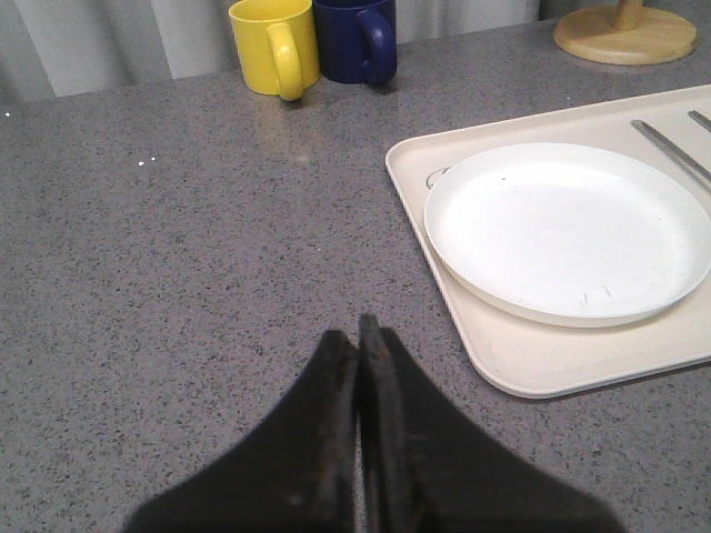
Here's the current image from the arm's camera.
1. Is the point at x=404, y=177 or is the point at x=228, y=398 the farther one from the camera?
point at x=404, y=177
2. Is the point at x=509, y=424 or is the point at x=381, y=233 the farther one from the camera?
point at x=381, y=233
3. Is the point at x=532, y=418 or is the point at x=39, y=348 the farther one from the camera?
point at x=39, y=348
4. Please report the distance between the lens and the point at x=263, y=381. (in cm) Roughly is fine.
32
5. dist the point at x=39, y=348 to the point at x=381, y=233, in cm? Roughly is fine.
24
